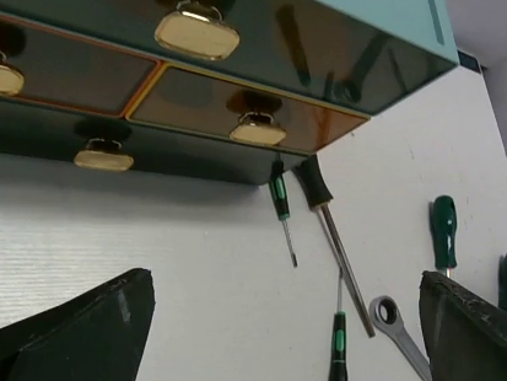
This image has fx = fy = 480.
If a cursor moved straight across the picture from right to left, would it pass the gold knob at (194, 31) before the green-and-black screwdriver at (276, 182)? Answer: no
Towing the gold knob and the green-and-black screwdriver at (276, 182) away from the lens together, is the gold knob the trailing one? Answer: yes
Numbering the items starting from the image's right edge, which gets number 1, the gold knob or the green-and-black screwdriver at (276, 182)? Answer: the green-and-black screwdriver
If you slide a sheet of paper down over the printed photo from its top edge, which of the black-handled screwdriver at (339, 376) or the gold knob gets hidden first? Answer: the gold knob
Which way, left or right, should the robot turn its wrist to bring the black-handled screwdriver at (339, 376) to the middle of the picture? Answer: right
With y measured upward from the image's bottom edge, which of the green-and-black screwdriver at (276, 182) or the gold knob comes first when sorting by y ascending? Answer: the green-and-black screwdriver
